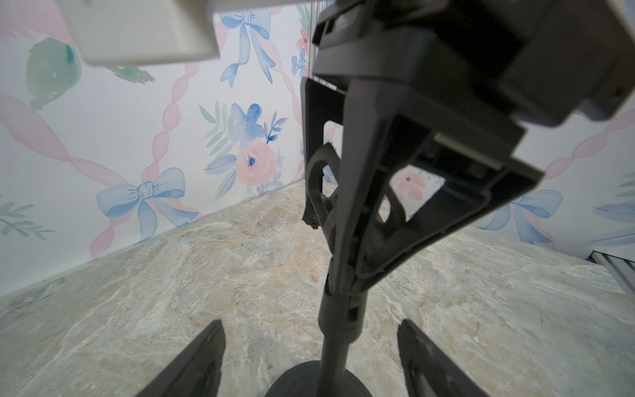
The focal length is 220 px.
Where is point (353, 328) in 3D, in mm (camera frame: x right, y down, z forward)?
(21, 62, 117)

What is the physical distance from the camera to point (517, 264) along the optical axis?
410 mm

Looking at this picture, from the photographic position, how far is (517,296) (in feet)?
1.123

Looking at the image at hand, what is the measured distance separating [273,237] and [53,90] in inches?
14.61

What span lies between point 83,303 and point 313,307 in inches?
11.92

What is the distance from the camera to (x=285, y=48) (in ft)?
1.992

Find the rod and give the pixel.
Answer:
[338, 330]

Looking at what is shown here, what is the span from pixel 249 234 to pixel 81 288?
246 millimetres

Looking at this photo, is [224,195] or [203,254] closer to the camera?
[203,254]

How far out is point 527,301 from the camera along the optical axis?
33.4 cm

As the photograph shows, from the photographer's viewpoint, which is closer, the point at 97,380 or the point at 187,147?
the point at 97,380

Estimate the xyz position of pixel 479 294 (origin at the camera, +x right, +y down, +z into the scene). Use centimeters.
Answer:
(25.4, 13.4, 34.0)

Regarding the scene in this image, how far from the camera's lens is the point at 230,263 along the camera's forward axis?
37.3 cm

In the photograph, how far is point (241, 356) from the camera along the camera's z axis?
0.798 feet

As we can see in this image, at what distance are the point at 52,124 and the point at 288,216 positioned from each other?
0.394 meters

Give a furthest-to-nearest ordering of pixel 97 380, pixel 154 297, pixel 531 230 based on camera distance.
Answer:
1. pixel 531 230
2. pixel 154 297
3. pixel 97 380

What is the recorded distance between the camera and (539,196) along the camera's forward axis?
19.11 inches

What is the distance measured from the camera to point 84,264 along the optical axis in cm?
35.5
